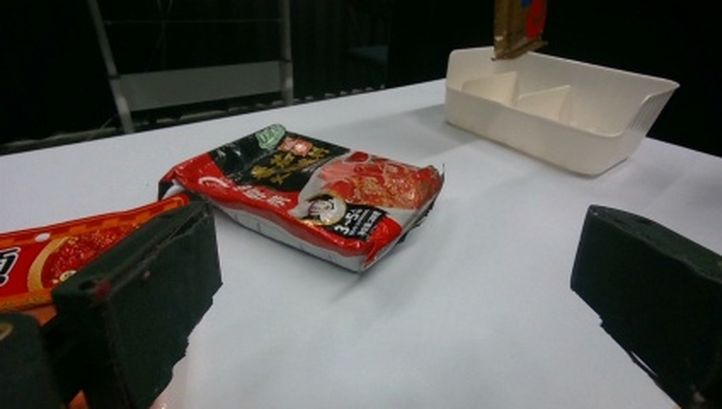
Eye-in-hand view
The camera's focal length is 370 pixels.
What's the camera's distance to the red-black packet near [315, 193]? About 0.274 meters.
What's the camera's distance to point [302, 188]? About 0.291 meters.
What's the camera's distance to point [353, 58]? About 1.918 meters.
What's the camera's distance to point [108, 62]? About 1.385 meters.
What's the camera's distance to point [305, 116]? About 0.507 meters.
